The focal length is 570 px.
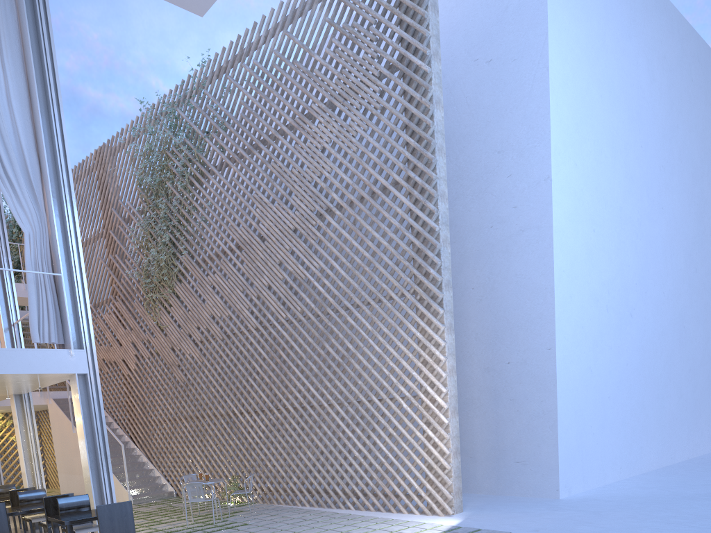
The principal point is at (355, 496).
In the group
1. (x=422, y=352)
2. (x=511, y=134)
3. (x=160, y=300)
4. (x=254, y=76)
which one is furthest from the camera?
(x=160, y=300)

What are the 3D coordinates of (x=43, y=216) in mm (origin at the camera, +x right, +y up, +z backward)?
(-2131, 1907, -3900)

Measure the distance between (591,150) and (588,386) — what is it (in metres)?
1.93

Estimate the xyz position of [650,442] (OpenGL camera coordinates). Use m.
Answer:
(3.04, 0.55, -5.90)

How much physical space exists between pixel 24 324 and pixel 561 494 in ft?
28.2

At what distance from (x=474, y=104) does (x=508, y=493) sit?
325cm

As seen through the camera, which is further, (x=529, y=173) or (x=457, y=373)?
(x=457, y=373)

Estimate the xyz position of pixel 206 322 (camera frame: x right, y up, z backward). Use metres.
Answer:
(-1.52, 1.78, -5.83)

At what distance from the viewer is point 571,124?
177 inches

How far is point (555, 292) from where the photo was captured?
4.46 metres

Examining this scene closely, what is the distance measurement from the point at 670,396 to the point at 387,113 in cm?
410

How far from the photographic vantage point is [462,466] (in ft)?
17.6

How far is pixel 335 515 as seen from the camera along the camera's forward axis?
15.3 ft

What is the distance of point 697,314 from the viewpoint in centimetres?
665

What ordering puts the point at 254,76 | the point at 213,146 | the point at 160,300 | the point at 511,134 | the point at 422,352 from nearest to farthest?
the point at 422,352 → the point at 511,134 → the point at 254,76 → the point at 213,146 → the point at 160,300

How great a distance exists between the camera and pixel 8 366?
3.70m

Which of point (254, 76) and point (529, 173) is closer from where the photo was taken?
point (529, 173)

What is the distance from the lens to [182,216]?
590 centimetres

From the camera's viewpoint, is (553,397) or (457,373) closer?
(553,397)

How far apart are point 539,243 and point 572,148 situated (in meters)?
0.82

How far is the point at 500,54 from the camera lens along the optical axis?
4.49m

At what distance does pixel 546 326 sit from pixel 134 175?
4.92 m

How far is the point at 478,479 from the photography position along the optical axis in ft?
17.2
